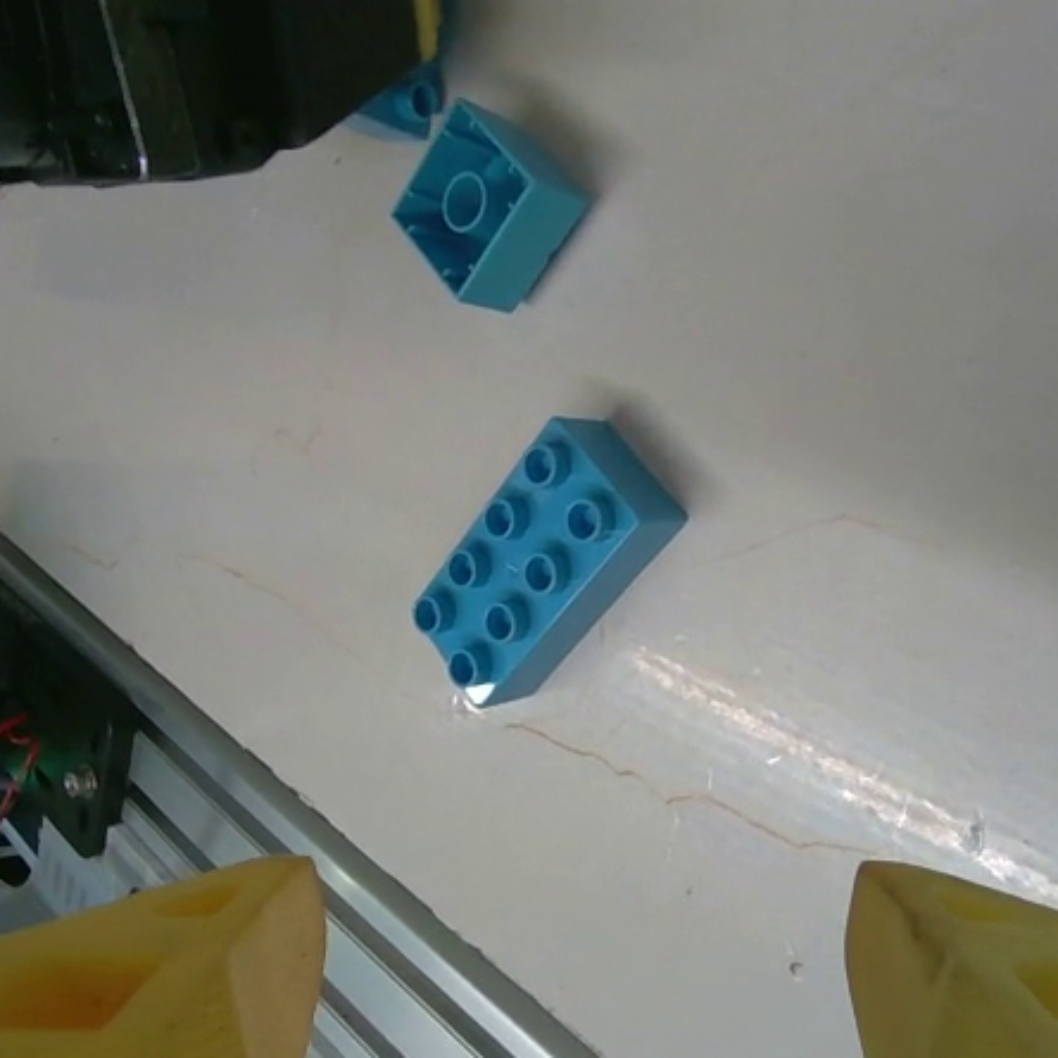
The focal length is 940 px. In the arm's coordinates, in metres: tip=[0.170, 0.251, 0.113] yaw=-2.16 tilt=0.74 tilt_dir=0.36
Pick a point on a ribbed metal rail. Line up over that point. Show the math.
Ribbed metal rail: pixel (174, 735)
Where the gripper would land: (907, 725)
Error right in the picture ≈ -0.263 m
Error up in the picture ≈ -0.042 m
Picture right, in the arm's axes = (cos(yaw), sin(yaw)) = (cos(-2.16), sin(-2.16)) = (-0.556, -0.831)
Picture up, in the arm's axes = (-sin(yaw), cos(yaw)) = (0.831, -0.556)
Move = error right × picture right + error up × picture up = -0.263 × (-0.556, -0.831) + (-0.042) × (0.831, -0.556) = (0.111, 0.242) m
New position = tip + move = (0.170, 0.251) + (0.111, 0.242) = (0.281, 0.493) m
Length of the move = √(0.111² + 0.242²) = 0.266 m
Lined up before moving (within 0.02 m)? 0.266 ≥ 0.02, so no
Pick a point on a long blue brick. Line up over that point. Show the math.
Long blue brick: pixel (545, 559)
Where the gripper would land: (907, 725)
Error right in the picture ≈ -0.068 m
Error up in the picture ≈ 0.029 m
Picture right, in the arm's axes = (cos(yaw), sin(yaw)) = (cos(-2.16), sin(-2.16)) = (-0.556, -0.831)
Picture up, in the arm's axes = (-sin(yaw), cos(yaw)) = (0.831, -0.556)
Move = error right × picture right + error up × picture up = -0.068 × (-0.556, -0.831) + 0.029 × (0.831, -0.556) = (0.062, 0.040) m
New position = tip + move = (0.170, 0.251) + (0.062, 0.040) = (0.232, 0.291) m
Length of the move = √(0.062² + 0.040²) = 0.074 m
Lined up before moving (within 0.02 m)? 0.074 ≥ 0.02, so no
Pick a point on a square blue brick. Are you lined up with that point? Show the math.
Square blue brick: pixel (490, 203)
Where the gripper would land: (907, 725)
Error right in the picture ≈ -0.084 m
Error up in the picture ≈ 0.106 m
Picture right, in the arm's axes = (cos(yaw), sin(yaw)) = (cos(-2.16), sin(-2.16)) = (-0.556, -0.831)
Picture up, in the arm's axes = (-sin(yaw), cos(yaw)) = (0.831, -0.556)
Move = error right × picture right + error up × picture up = -0.084 × (-0.556, -0.831) + 0.106 × (0.831, -0.556) = (0.135, 0.011) m
New position = tip + move = (0.170, 0.251) + (0.135, 0.011) = (0.305, 0.262) m
Length of the move = √(0.135² + 0.011²) = 0.135 m
Lined up (within 0.02 m)? 0.135 ≥ 0.02, so no
